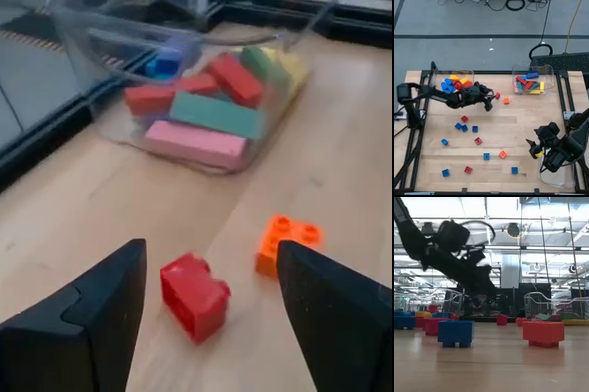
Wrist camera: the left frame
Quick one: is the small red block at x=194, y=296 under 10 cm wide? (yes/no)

Yes

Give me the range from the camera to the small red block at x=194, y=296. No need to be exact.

Approximately 17 cm

